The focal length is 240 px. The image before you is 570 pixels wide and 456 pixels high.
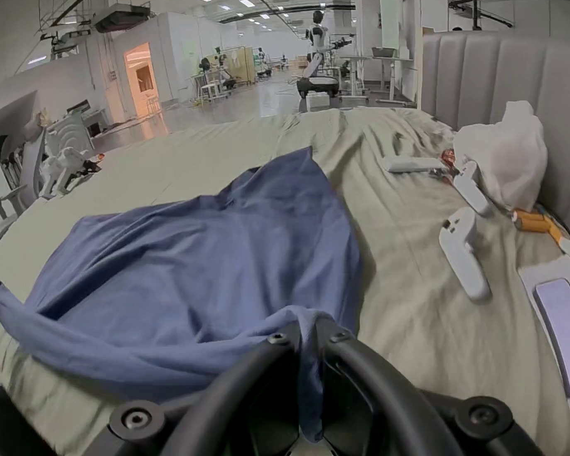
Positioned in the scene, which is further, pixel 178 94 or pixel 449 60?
pixel 178 94

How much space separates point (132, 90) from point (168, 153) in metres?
7.20

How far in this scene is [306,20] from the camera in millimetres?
4731

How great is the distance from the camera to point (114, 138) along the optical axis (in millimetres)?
4387

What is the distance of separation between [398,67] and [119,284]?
4449 mm

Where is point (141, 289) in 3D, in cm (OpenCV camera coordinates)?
(-21.0, 8.9, 29.8)

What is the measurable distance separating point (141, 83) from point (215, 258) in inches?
308.93

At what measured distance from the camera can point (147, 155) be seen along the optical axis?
2.603ft

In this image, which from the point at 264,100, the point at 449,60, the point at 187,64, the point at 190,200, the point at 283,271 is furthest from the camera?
the point at 187,64

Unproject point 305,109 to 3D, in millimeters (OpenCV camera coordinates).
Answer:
(274, -1726, 3138)

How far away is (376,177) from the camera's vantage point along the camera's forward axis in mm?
433

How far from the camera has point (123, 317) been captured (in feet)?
0.86

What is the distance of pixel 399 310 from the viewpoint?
0.23 metres

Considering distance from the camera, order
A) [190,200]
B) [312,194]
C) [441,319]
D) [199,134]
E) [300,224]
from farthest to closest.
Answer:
[199,134]
[190,200]
[312,194]
[300,224]
[441,319]

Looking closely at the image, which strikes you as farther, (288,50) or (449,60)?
(288,50)

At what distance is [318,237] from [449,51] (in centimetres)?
76.8

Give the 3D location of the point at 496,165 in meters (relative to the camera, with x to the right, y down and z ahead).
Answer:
(0.356, -0.105, 0.281)

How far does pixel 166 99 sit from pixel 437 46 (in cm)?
720.1

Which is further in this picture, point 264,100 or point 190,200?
point 264,100

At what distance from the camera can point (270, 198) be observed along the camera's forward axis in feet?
1.29

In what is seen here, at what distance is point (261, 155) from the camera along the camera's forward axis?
586 millimetres

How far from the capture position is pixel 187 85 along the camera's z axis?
5.55 metres

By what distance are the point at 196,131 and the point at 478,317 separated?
42.37 inches
